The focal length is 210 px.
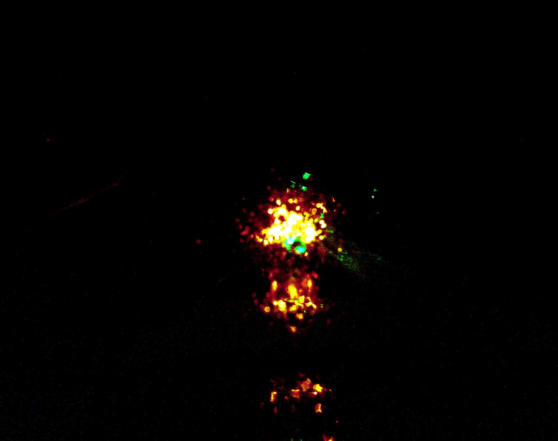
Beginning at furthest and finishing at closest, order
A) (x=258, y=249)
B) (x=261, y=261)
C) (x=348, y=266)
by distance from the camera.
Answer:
(x=258, y=249) > (x=261, y=261) > (x=348, y=266)

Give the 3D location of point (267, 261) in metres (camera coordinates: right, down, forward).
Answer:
(-0.57, 1.52, 7.57)

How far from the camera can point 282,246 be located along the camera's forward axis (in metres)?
8.11

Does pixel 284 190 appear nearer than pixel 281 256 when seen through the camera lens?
No

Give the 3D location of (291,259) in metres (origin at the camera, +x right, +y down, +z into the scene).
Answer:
(0.33, 1.52, 8.01)

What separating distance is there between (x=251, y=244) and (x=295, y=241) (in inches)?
216

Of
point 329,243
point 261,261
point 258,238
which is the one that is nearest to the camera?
point 261,261

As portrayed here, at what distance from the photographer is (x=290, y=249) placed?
8008mm

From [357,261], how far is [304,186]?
4775 centimetres

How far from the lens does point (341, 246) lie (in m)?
10.2

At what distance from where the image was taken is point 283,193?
5459 cm

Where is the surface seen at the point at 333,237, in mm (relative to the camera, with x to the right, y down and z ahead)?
(3536, 1290, 14639)

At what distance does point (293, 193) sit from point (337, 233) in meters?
39.3

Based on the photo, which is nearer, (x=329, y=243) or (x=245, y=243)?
(x=329, y=243)

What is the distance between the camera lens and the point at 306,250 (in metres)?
8.28

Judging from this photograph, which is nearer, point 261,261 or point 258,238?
point 261,261

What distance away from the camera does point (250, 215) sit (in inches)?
2164

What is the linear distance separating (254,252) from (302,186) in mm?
45341

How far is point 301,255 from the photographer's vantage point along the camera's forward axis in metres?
8.39

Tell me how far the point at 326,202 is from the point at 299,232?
23.5 meters

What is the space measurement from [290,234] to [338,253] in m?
2.03

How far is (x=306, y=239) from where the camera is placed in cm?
811

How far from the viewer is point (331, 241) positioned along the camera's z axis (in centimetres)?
1219
